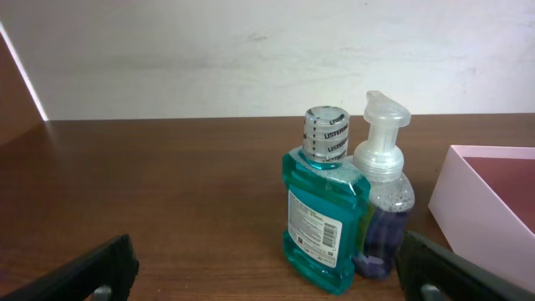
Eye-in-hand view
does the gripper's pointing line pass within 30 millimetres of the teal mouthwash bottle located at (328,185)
Nope.

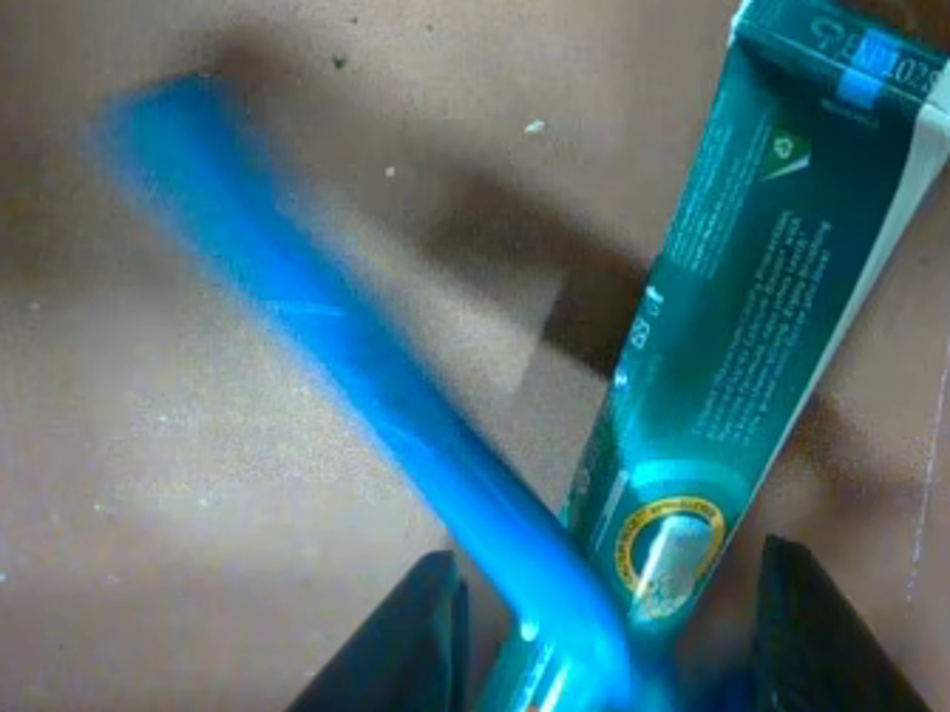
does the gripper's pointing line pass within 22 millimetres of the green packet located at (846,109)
Nope.

